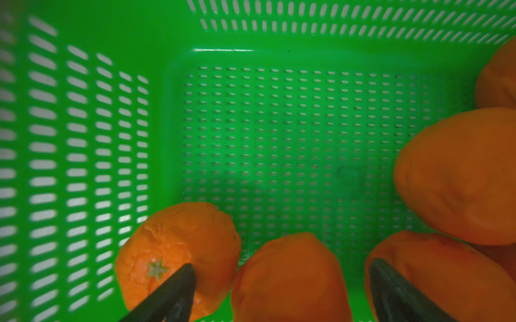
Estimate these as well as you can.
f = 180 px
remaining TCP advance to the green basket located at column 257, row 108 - 9.9 cm.
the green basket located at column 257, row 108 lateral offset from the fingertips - 1.3 cm left.
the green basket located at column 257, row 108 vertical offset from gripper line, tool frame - 6.2 cm up.
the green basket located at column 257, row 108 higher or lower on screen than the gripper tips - Higher.
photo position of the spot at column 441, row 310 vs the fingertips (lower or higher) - Lower.
